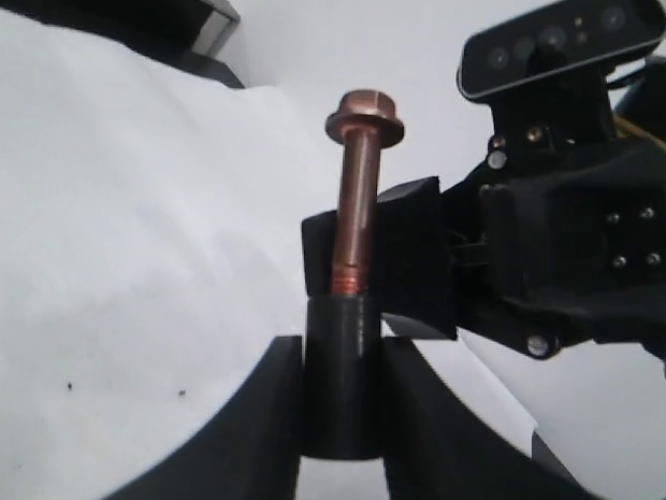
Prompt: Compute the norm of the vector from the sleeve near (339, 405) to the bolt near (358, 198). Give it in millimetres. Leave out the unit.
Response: 43

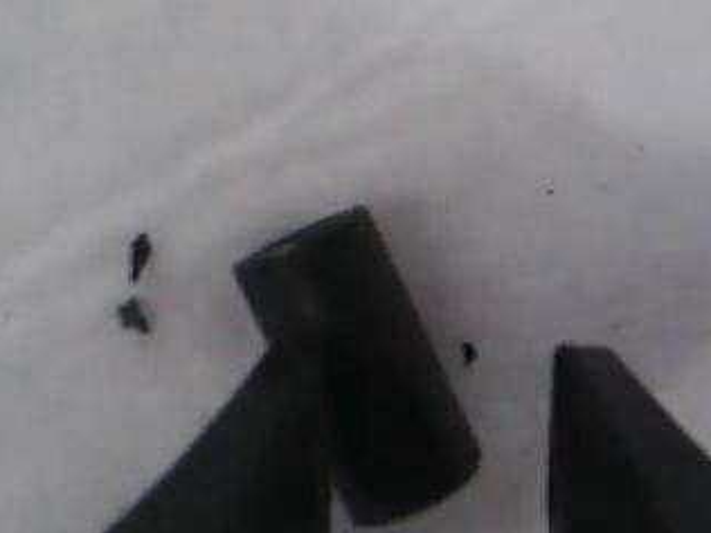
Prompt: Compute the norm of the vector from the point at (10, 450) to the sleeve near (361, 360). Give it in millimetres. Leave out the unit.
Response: 42

